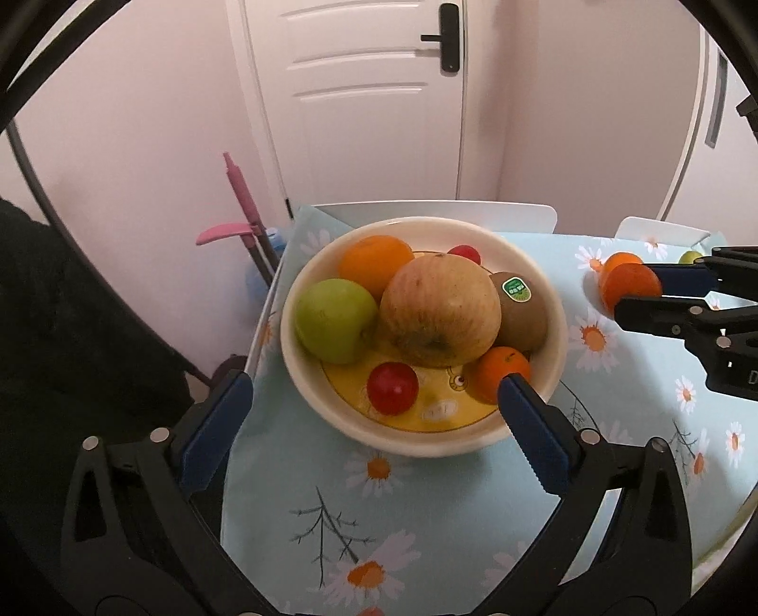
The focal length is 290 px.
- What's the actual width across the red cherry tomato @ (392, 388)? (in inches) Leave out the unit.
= 1.2
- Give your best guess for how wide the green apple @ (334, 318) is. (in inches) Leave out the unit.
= 1.9
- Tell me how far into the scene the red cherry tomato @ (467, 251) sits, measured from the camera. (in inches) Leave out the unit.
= 9.1
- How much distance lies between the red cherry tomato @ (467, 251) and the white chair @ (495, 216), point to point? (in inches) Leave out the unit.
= 3.0
